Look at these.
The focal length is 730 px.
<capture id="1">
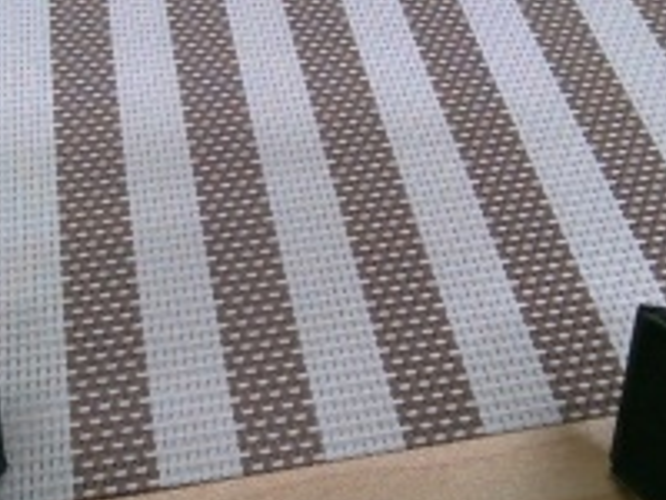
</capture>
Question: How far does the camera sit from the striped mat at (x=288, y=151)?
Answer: 12.4 centimeters

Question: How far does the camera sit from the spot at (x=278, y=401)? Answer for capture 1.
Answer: 10.1 centimeters

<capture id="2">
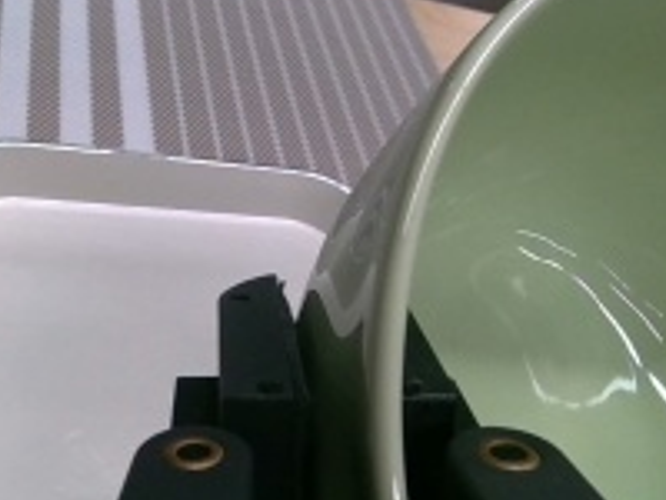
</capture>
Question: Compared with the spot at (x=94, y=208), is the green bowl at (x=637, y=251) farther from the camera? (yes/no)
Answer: No

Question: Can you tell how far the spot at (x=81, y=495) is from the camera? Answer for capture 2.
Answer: 17.0 centimeters

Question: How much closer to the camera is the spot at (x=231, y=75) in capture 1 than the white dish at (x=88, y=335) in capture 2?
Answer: 6.6 centimeters

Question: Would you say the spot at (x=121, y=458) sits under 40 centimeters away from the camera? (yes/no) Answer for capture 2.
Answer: Yes

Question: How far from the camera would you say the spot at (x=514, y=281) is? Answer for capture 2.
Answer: 16.6 centimeters

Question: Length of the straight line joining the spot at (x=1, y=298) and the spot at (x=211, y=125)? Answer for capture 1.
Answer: 4.6 centimeters

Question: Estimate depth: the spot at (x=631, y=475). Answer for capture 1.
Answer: 9.8 centimeters

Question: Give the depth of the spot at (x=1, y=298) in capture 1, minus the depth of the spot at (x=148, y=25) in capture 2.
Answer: -20.2 centimeters

